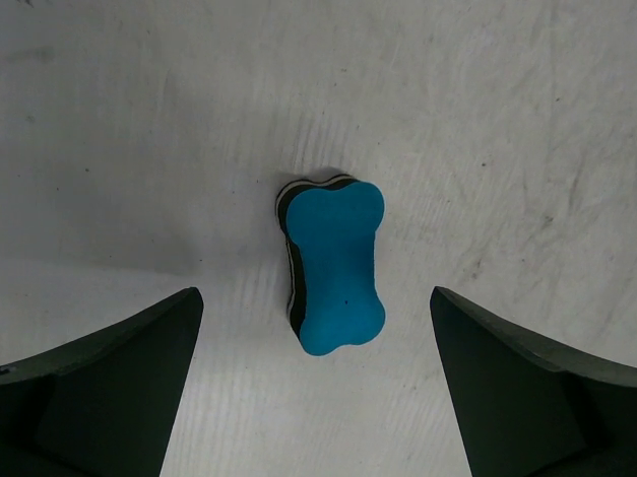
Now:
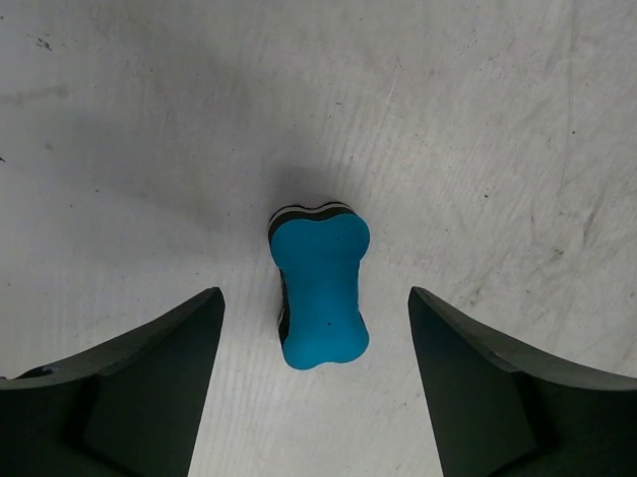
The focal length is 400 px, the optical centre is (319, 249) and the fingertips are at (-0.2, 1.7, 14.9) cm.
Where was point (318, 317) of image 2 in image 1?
[335, 295]
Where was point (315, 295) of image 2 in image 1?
[332, 271]
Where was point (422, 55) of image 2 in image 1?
[421, 21]
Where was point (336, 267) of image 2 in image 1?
[352, 240]
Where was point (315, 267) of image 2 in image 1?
[332, 240]
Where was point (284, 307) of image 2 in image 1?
[296, 288]
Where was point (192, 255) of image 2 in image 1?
[195, 239]
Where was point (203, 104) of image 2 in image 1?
[205, 70]
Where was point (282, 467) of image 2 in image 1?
[294, 471]
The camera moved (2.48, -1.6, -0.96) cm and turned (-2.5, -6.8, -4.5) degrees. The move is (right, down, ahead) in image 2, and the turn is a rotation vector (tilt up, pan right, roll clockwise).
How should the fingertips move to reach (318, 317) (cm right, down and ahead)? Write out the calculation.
Match in image 1: (335, 295)
Lens distortion: small
With the camera's turn undone = (335, 295) rotated by (2.5, 6.8, 4.5) degrees = (380, 281)
Disparity in x = 380 - 318 = 62 px
Pixels from centre = 380 - 319 = 61 px
Depth = (focal length × move right - pixels from centre × move ahead) / disparity = (400 × 2.48 - 61 × (-0.96)) / 62 = (992 - (-58.56)) / 62 = 1050.56 / 62 = 16.9 cm
Right of the camera = (x - centre x) × depth / focal length = (318 - 319) × 16.9 / 400 = 0.0 cm
Down from the camera = (y - centre y) × depth / focal length = (317 - 249) × 16.9 / 400 = 2.9 cm
From the fingertips = (right, down, depth) - fingertips = (0.0, 2.9, 16.9) - (-0.2, 1.7, 14.9) = (0.2, 1.2, 2.0) cm
Between the fingers? no
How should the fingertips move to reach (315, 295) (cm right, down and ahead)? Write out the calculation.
Match in image 1: (332, 271)
Lens distortion: small
With the camera's turn undone = (332, 271) rotated by (2.5, 6.8, 4.5) degrees = (379, 257)
Disparity in x = 379 - 315 = 64 px
Pixels from centre = 379 - 319 = 60 px
Depth = (focal length × move right - pixels from centre × move ahead) / disparity = (400 × 2.48 - 60 × (-0.96)) / 64 = (992 - (-57.6)) / 64 = 1049.6 / 64 = 16.4 cm
Right of the camera = (x - centre x) × depth / focal length = (315 - 319) × 16.4 / 400 = -0.2 cm
Down from the camera = (y - centre y) × depth / focal length = (295 - 249) × 16.4 / 400 = 1.9 cm
From the fingertips = (right, down, depth) - fingertips = (-0.2, 1.9, 16.4) - (-0.2, 1.7, 14.9) = (0.0, 0.2, 1.5) cm
Between the fingers? maybe
